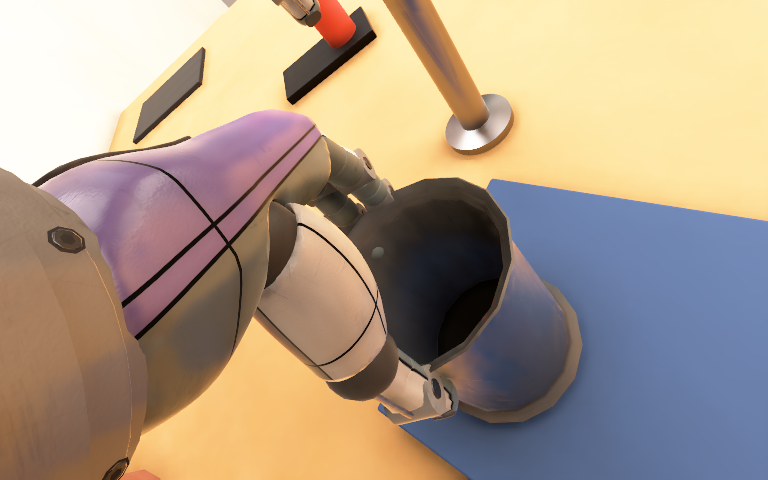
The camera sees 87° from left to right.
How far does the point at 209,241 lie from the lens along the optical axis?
0.221 ft

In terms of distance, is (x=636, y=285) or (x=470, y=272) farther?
(x=470, y=272)

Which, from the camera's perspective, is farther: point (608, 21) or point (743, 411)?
point (608, 21)

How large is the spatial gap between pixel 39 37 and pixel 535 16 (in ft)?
4.040

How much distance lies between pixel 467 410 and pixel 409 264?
0.088 meters

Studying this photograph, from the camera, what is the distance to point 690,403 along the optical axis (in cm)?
17.9

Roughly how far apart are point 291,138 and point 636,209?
0.675ft

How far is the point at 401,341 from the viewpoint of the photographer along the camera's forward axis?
0.219 m

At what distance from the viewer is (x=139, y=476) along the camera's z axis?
38.8cm

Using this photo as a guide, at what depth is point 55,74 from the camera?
99.9cm

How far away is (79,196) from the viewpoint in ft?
0.201

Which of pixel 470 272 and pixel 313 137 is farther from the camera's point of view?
pixel 470 272

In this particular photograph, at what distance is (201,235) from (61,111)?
1193 mm

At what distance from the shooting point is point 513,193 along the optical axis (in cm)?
27.8

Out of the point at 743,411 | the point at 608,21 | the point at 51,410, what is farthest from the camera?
the point at 608,21

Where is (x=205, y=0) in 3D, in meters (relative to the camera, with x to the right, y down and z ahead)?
(-0.915, -1.228, 2.068)

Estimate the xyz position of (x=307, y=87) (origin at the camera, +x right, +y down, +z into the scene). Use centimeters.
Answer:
(-10.6, -21.1, 55.7)

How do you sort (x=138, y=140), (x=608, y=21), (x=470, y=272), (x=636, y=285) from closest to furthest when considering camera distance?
(x=636, y=285) → (x=470, y=272) → (x=608, y=21) → (x=138, y=140)

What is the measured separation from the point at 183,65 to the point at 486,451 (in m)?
1.040

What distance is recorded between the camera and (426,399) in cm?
13.0

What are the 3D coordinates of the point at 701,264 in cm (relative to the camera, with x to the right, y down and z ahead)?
(15.7, 1.2, 20.0)

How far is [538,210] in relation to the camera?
0.262 metres

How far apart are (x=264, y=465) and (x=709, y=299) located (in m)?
0.321
